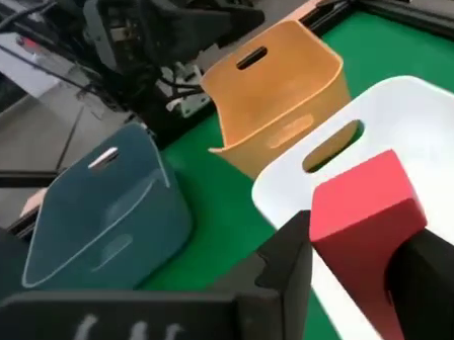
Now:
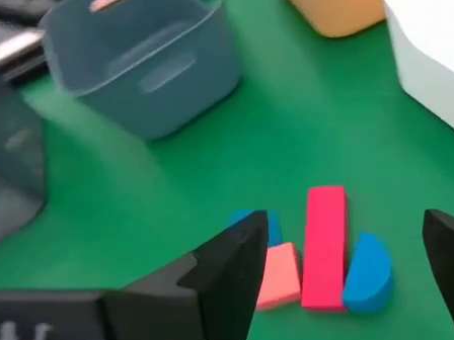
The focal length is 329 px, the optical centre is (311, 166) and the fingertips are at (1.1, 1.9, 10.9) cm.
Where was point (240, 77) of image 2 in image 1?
[193, 227]
